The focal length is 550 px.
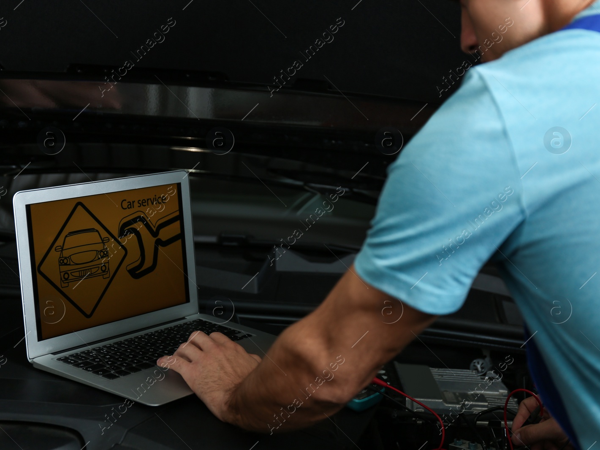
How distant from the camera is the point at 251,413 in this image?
0.78 metres

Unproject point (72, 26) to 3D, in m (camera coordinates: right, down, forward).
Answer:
(-0.58, -0.51, 1.40)

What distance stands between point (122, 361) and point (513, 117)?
82cm

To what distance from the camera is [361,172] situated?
1480 millimetres

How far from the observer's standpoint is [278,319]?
4.32 feet

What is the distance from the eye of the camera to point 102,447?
793 millimetres

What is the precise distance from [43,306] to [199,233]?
0.59m

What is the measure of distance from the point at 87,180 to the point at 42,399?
2.57ft

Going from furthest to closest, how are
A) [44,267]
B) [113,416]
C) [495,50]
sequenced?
[44,267] → [113,416] → [495,50]

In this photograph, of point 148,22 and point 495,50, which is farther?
point 148,22

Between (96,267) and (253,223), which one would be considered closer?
(96,267)

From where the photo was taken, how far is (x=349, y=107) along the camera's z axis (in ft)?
4.11

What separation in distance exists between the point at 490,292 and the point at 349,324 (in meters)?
1.02

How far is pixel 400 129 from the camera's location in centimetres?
125

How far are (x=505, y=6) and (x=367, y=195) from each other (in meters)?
0.96

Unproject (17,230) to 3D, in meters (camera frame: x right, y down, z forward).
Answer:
(-0.51, 0.01, 0.99)

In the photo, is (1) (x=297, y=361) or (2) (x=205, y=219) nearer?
(1) (x=297, y=361)

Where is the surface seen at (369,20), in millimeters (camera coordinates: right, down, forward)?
(177, -522, 1386)

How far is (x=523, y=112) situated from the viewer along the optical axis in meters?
0.48

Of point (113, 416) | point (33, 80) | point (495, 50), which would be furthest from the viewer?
point (33, 80)

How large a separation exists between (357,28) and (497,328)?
81 cm

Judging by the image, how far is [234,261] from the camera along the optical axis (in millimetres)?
1533

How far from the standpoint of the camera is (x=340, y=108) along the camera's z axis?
4.11ft
